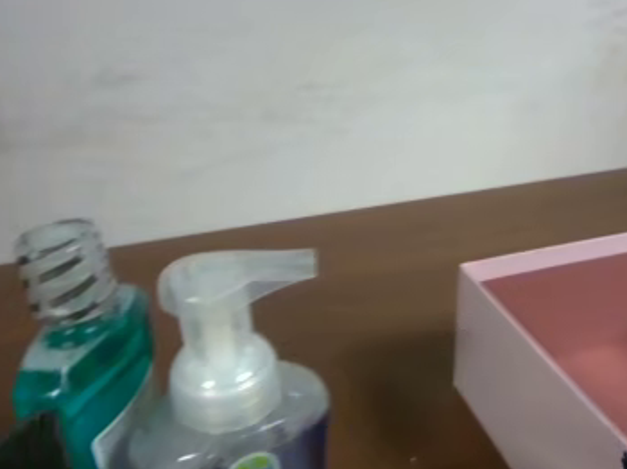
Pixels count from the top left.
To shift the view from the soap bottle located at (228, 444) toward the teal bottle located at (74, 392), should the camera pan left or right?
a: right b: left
b
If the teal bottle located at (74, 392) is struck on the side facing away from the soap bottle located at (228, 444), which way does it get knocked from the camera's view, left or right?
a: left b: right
b
